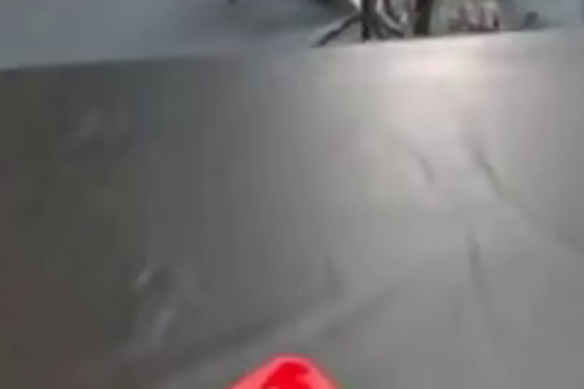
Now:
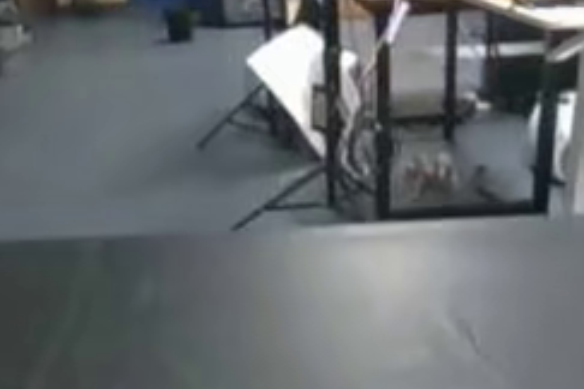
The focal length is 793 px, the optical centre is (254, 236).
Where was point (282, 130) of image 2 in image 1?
out of view
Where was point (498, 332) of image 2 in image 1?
[528, 163]
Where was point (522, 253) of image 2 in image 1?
[571, 67]
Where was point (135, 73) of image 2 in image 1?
out of view
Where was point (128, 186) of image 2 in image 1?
[154, 45]
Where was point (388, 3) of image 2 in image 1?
out of view
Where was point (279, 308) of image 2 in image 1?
[251, 139]
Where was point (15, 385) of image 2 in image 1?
out of view
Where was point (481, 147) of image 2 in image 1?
out of view
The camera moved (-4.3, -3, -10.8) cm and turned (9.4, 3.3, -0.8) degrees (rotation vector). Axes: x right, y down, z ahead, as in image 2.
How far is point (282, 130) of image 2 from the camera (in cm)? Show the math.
In image 1: out of view, so can't triangulate
Depth ~ 355.2 cm
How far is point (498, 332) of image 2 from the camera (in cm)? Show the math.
In image 1: (528, 163)
Lens distortion: small
With the camera's turn undone = (528, 163) rotated by (-9.4, -3.3, 0.8) degrees = (478, 297)
Shift in y = 297 - 332 = -35 px
Pixels from centre = 297 - 236 = 61 px
Depth = (focal length * move down - pixels from centre * move ahead) / shift = (793 * (-3) - 61 * (-10.8)) / (-35) = (-2379 - (-658.8)) / (-35) = -1720.2 / (-35) = 49.1 cm
